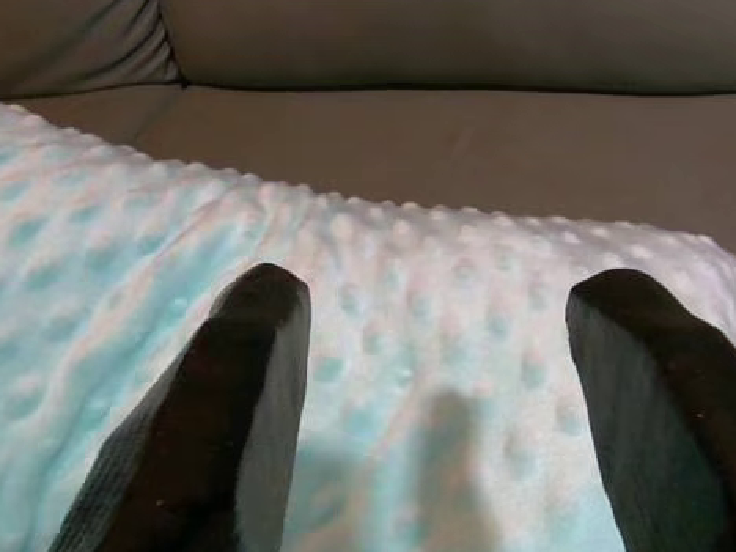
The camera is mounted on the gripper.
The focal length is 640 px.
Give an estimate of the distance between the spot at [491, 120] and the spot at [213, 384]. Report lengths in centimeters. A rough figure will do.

40 cm.

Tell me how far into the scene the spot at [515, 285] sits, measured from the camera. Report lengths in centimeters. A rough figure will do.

21 cm.

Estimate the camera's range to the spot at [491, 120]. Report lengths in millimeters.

436 mm.

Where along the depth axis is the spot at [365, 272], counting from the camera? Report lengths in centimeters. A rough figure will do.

22 cm.

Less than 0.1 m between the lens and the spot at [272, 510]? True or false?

True.

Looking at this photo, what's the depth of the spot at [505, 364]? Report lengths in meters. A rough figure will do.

0.19 m.

